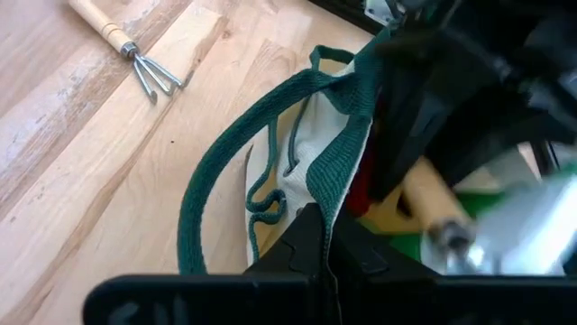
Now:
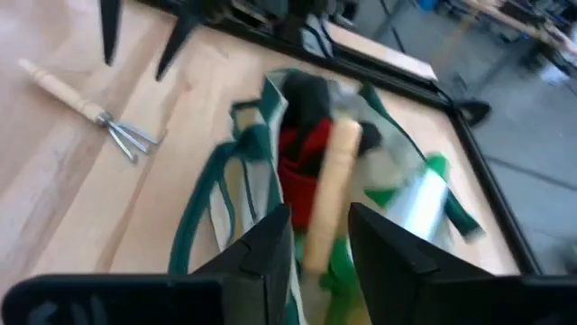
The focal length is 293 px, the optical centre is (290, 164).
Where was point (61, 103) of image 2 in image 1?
[90, 27]
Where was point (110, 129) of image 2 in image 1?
[134, 62]
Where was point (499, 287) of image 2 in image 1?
on the gripper
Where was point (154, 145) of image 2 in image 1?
[178, 87]
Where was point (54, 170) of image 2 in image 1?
[68, 94]
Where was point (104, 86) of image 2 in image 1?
[137, 17]
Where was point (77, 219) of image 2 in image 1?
[81, 150]
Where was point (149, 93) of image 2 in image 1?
[185, 32]
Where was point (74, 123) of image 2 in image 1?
[98, 51]
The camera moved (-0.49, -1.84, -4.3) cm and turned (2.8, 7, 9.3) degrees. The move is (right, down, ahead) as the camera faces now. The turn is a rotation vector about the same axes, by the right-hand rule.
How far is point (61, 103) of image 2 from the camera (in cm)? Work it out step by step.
In image 1: (90, 27)
Lens distortion: small
Corrected for the turn = (90, 27) rotated by (-2.8, -7, -9.3) degrees = (16, 71)
Disparity in x = 16 - 61 = -45 px
Pixels from centre = 16 - 290 = -274 px
Depth = (focal length · move right - pixels from centre · move ahead) / disparity = (293 · (-0.49) - (-274) · (-4.3)) / (-45) = (-143.57 - 1178.2) / (-45) = -1321.77 / (-45) = 29.4 cm
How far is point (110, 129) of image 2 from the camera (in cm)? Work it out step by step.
In image 1: (134, 62)
Lens distortion: small
Corrected for the turn = (134, 62) rotated by (-2.8, -7, -9.3) degrees = (73, 101)
Disparity in x = 73 - 110 = -37 px
Pixels from centre = 73 - 290 = -217 px
Depth = (focal length · move right - pixels from centre · move ahead) / disparity = (293 · (-0.49) - (-217) · (-4.3)) / (-37) = (-143.57 - 933.1) / (-37) = -1076.67 / (-37) = 29.1 cm
